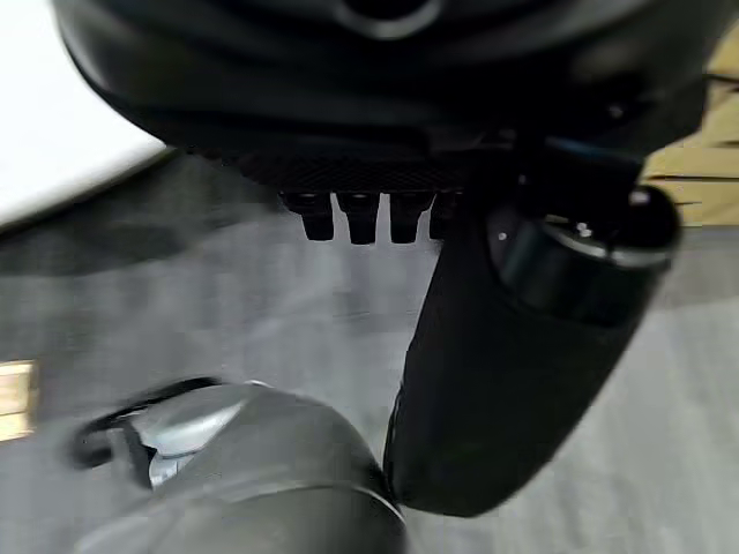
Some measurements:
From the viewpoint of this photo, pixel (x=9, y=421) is 529 mm away.
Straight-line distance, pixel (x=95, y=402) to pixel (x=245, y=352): 236 mm.
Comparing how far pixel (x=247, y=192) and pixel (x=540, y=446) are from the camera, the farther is pixel (x=247, y=192).
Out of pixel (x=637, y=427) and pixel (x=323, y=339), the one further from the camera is pixel (x=637, y=427).
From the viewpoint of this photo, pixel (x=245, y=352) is 613 mm away.
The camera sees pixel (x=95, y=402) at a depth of 558 mm.
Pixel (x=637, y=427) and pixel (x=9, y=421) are 1135 mm apart.
